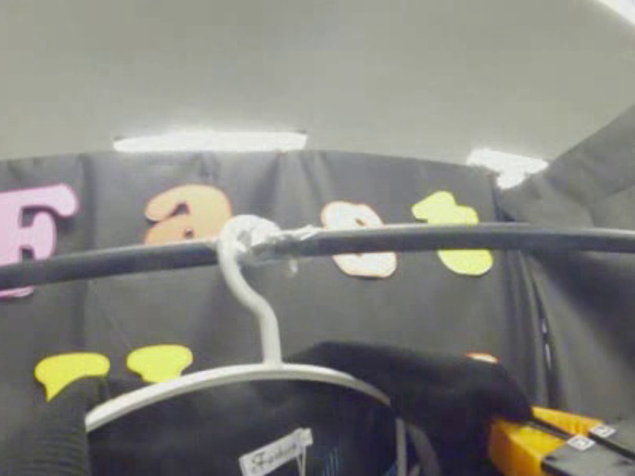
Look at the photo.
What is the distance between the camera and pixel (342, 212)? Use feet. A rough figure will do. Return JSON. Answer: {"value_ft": 4}
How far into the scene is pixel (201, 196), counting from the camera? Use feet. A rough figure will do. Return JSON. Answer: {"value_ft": 4}
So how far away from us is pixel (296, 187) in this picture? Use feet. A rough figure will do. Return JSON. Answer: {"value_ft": 4}
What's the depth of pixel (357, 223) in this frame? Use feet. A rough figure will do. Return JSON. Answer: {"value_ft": 4}
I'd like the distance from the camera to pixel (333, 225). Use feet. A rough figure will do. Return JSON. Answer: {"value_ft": 4}
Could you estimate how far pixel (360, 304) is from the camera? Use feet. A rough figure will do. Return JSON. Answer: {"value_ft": 4}
